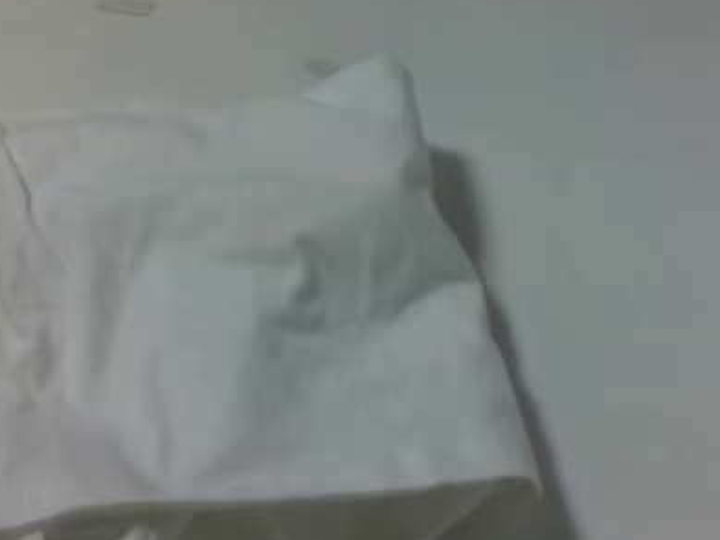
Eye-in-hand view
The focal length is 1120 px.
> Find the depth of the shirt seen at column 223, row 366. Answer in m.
0.405 metres
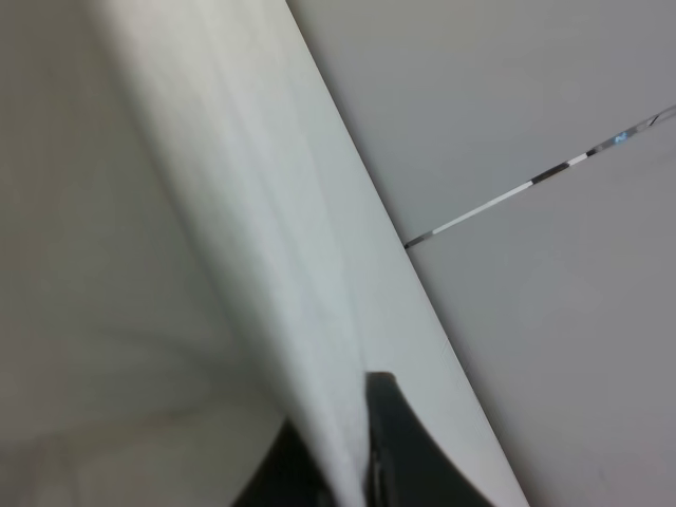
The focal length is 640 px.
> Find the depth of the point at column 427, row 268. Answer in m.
0.754 metres
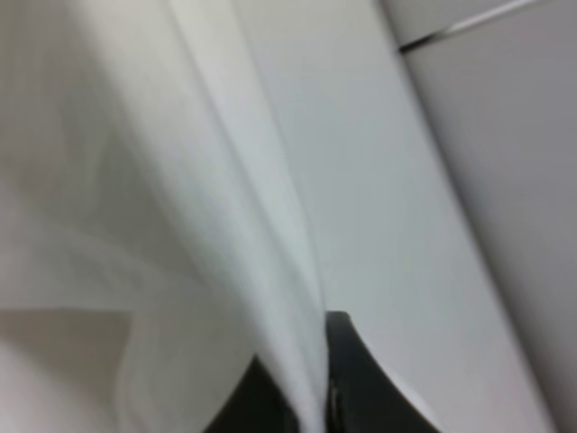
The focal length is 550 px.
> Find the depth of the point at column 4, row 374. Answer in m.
0.256 metres
